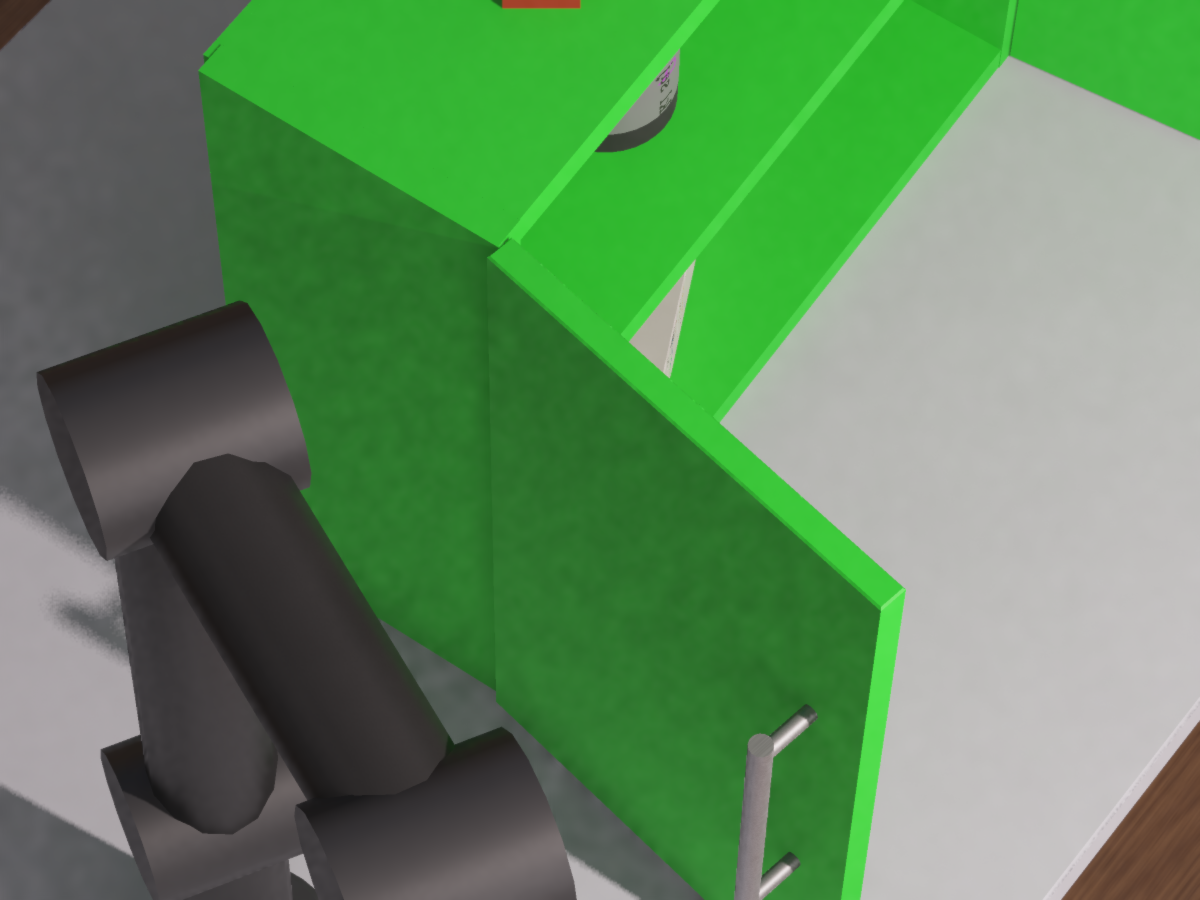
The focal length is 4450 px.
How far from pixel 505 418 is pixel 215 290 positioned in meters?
0.405

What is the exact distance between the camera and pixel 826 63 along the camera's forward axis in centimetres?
209.4

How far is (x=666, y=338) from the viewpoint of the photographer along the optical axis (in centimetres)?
220.0

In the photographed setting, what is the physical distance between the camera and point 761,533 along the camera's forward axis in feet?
5.813

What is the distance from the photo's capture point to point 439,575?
209.7 centimetres

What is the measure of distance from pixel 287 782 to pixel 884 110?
606 mm

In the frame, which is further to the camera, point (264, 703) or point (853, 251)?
point (853, 251)

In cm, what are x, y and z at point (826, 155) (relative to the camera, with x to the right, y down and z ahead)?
(11.7, -15.2, 230.1)

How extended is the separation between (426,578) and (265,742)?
290 millimetres

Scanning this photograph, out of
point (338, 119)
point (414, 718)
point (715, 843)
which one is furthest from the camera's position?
point (715, 843)

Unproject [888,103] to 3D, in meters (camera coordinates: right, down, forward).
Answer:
(0.150, -0.180, 2.318)

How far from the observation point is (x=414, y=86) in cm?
185.0

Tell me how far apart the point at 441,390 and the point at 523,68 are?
0.164 meters

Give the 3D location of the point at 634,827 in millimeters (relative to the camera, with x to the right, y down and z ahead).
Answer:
(16, 179, 2115)

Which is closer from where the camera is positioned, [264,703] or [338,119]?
[264,703]

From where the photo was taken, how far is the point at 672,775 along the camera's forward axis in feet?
6.658

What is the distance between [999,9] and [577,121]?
1.713ft

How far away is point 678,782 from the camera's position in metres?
2.029

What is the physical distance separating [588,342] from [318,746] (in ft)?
0.956

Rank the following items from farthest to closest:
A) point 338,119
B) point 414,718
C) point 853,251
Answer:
point 853,251, point 338,119, point 414,718

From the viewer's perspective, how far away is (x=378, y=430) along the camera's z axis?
2.015m

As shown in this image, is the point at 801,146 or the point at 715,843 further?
the point at 801,146

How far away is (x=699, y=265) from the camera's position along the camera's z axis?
2266 millimetres
